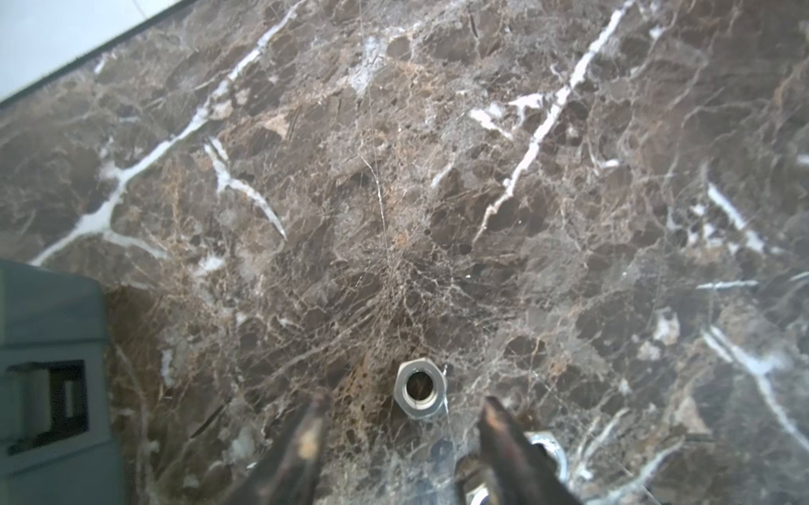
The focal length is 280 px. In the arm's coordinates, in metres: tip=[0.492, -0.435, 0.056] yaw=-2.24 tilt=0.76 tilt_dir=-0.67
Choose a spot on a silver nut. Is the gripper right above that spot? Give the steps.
Silver nut: at (422, 405)
Where the gripper would land: (401, 393)
Error right in the image ≈ 0.010 m
Error up in the image ≈ -0.005 m
Image right, in the arm's axes = (cos(yaw), sin(yaw)) = (cos(-2.24), sin(-2.24)) = (-0.620, -0.784)
Image up, in the arm's axes = (-sin(yaw), cos(yaw)) = (0.784, -0.620)
Move = error right · image right + error up · image up = 0.010 · (-0.620, -0.784) + (-0.005) · (0.784, -0.620) = (-0.010, -0.005) m
Target = tip + move = (0.492, -0.435) + (-0.010, -0.005) = (0.482, -0.440) m
Distance to move = √((-0.010)² + (-0.005)²) = 0.011 m
Lined up (within 0.02 m)? 0.011 < 0.02, so yes
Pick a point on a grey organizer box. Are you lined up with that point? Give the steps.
Grey organizer box: at (68, 342)
Where the gripper would land: (401, 393)
Error right in the image ≈ -0.134 m
Error up in the image ≈ 0.021 m
Image right, in the arm's axes = (cos(yaw), sin(yaw)) = (cos(-2.24), sin(-2.24)) = (-0.620, -0.784)
Image up, in the arm's axes = (-sin(yaw), cos(yaw)) = (0.784, -0.620)
Move = error right · image right + error up · image up = -0.134 · (-0.620, -0.784) + 0.021 · (0.784, -0.620) = (0.100, 0.092) m
Target = tip + move = (0.492, -0.435) + (0.100, 0.092) = (0.592, -0.343) m
Distance to move = √(0.100² + 0.092²) = 0.136 m
Lined up (within 0.02 m)? 0.136 ≥ 0.02, so no
